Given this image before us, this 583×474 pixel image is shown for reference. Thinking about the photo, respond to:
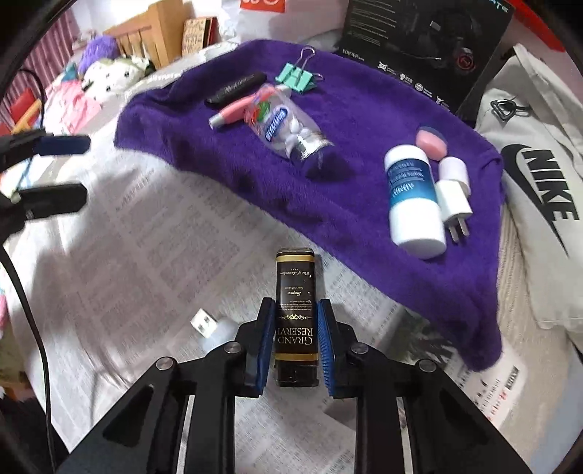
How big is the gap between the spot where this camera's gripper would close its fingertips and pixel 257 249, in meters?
0.045

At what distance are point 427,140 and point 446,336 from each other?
0.563ft

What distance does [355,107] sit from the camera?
7.69 inches

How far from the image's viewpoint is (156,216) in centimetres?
14.2

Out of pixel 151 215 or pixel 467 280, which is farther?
pixel 151 215

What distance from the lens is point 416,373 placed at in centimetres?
6.2

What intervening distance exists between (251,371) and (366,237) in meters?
0.080

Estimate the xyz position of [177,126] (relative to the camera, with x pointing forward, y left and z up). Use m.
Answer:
(0.129, 0.086, 0.089)

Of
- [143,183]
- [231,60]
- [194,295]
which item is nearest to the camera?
[194,295]

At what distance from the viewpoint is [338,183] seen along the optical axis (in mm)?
156

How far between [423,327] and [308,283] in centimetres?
8.7

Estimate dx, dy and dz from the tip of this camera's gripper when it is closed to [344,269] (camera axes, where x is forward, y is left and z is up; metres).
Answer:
(0.009, -0.029, 0.023)

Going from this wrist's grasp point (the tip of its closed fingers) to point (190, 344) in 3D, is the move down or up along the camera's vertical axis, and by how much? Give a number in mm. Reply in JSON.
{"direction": "down", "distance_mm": 21}

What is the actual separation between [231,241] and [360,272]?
0.083 meters

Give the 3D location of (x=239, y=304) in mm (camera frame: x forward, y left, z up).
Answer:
(126, 33, -33)

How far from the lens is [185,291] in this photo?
4.94 inches

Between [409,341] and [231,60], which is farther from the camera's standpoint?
[231,60]

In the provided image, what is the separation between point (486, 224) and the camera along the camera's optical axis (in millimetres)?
129

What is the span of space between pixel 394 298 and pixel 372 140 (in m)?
0.137

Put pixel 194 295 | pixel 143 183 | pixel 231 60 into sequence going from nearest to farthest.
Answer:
pixel 194 295
pixel 143 183
pixel 231 60

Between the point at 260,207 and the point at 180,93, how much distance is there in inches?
6.42

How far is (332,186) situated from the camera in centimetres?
15.4

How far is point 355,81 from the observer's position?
7.92 inches

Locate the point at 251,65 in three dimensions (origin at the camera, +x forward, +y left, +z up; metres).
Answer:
(0.211, 0.057, 0.232)

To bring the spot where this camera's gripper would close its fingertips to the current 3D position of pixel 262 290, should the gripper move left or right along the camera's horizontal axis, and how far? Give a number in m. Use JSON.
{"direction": "left", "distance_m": 0.021}

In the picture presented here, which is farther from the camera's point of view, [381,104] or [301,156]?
[381,104]

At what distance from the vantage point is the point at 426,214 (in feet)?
0.370
